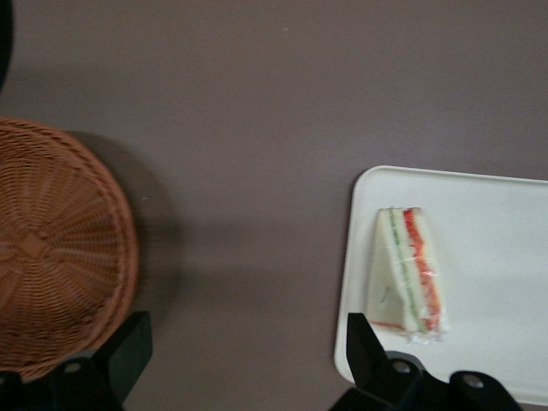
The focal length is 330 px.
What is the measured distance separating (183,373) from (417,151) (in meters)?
0.400

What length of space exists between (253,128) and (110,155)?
17.9 centimetres

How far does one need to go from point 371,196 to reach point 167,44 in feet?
0.994

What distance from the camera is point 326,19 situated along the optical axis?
38.4cm

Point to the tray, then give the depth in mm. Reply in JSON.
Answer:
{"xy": [505, 282], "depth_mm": 394}

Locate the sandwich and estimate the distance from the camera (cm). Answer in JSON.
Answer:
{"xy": [408, 274], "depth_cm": 33.2}

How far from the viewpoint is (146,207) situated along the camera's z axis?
40.9 centimetres

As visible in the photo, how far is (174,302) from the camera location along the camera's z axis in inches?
16.41

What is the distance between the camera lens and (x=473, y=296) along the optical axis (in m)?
0.396

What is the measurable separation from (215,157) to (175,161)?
49 mm

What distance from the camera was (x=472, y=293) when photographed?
39.6 centimetres

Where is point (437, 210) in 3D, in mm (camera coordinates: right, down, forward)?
(191, 0, 391)

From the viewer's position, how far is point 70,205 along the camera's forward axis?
1.306ft

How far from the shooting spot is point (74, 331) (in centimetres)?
39.6

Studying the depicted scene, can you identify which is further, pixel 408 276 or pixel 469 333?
pixel 469 333

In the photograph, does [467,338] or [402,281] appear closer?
[402,281]

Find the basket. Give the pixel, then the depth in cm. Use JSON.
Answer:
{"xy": [51, 248], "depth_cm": 40.2}

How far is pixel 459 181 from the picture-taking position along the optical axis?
1.272 ft

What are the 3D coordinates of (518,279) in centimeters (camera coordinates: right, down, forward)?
(28.8, 8.3, 39.3)
